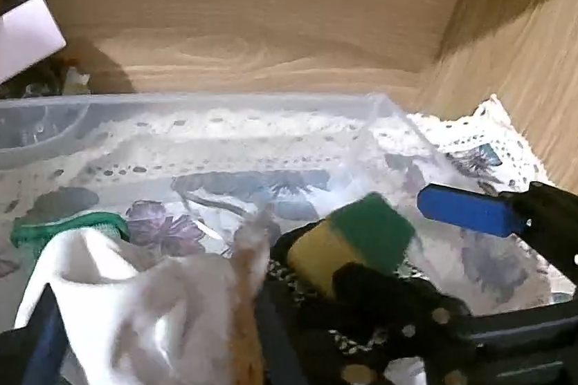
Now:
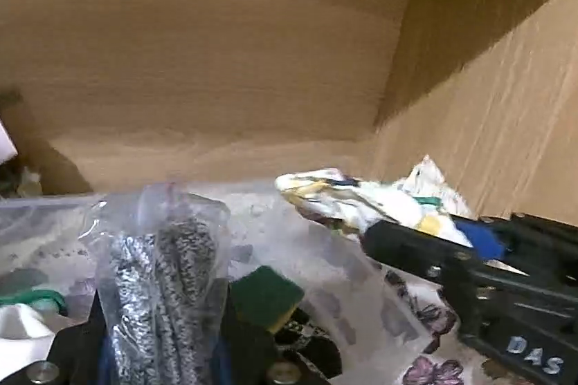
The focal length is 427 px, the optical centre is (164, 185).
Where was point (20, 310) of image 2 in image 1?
[86, 236]
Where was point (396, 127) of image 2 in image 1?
[461, 61]
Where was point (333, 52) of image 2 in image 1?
out of view
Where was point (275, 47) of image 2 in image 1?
out of view
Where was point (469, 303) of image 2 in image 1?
moved
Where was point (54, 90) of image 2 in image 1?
out of view
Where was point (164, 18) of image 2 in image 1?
out of view
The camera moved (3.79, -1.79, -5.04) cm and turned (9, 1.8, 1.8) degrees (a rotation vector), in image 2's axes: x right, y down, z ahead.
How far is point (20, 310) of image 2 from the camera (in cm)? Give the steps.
Match in image 1: (86, 236)
Lens distortion: too large to triangulate
Depth by eye ≈ 17.1 cm
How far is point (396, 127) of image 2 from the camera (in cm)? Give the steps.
Match in image 1: (461, 61)
Lens distortion: too large to triangulate
Depth by eye ≈ 46.2 cm
